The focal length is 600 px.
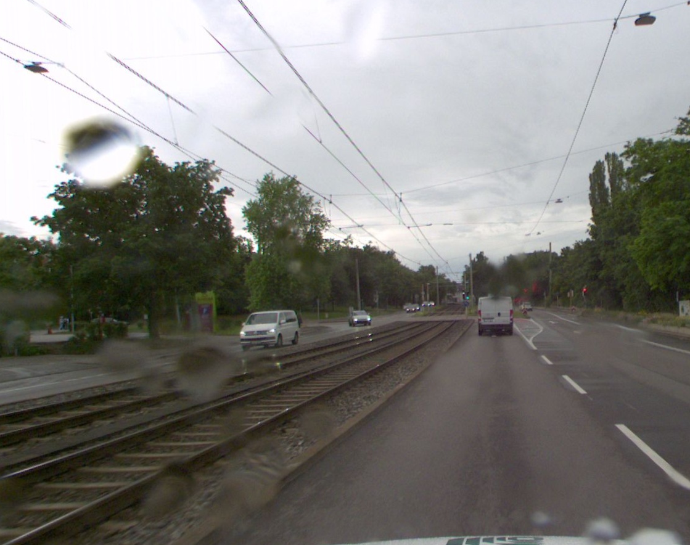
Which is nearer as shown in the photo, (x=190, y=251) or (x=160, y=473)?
(x=160, y=473)

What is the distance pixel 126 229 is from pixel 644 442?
112ft

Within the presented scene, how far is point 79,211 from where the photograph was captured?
3813 cm

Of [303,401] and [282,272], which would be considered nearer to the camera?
[303,401]

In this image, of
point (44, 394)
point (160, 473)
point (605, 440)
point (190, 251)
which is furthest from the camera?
point (190, 251)

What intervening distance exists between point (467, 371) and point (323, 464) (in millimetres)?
9523

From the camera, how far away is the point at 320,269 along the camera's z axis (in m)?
68.4

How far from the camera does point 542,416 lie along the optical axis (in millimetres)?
8440

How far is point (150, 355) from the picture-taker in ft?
110

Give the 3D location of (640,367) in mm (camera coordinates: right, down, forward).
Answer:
(7734, 2448, 14291)

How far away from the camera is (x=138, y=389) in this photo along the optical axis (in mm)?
14802

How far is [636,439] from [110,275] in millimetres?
32887

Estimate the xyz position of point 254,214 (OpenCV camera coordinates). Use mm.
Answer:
(-8601, -5832, 67042)

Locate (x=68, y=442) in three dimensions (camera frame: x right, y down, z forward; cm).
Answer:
(-375, 241, 954)

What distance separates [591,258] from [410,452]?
192 ft

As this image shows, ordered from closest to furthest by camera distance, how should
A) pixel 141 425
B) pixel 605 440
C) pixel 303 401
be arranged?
1. pixel 605 440
2. pixel 141 425
3. pixel 303 401

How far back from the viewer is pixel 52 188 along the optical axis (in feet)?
131

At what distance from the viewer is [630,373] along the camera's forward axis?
42.9 ft

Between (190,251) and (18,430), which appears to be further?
(190,251)

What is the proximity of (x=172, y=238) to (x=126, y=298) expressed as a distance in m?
9.55

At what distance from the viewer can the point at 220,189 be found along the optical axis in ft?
130

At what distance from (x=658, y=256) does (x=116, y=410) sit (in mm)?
36861

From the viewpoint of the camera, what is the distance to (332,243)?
227 feet
